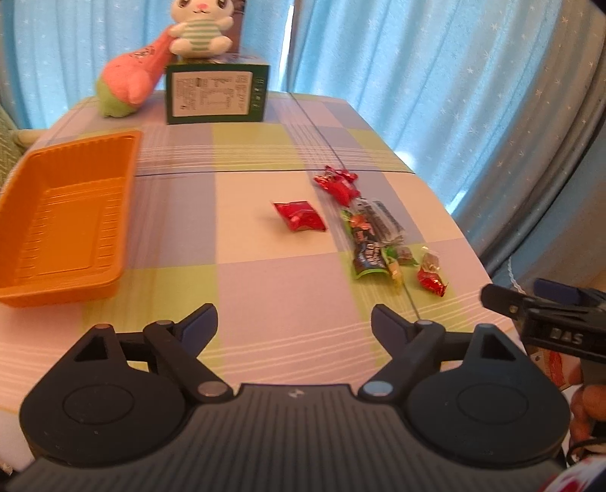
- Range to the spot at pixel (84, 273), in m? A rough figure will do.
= 0.26
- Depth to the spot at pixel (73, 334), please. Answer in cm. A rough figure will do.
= 21
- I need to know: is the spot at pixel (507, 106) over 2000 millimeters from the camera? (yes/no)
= no
